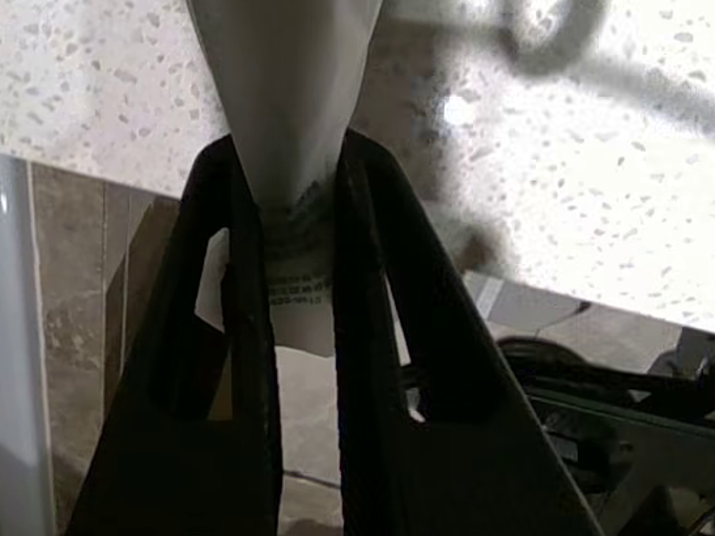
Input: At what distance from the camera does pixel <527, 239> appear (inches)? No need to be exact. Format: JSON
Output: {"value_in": 11}
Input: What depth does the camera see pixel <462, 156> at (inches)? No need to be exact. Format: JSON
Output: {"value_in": 10}
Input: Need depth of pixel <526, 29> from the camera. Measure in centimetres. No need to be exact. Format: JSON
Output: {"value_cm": 22}
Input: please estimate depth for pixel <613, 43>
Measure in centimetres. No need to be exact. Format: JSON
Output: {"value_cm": 22}
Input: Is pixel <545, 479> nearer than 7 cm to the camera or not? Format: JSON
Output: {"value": false}
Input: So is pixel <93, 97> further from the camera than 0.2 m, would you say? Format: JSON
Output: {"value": true}
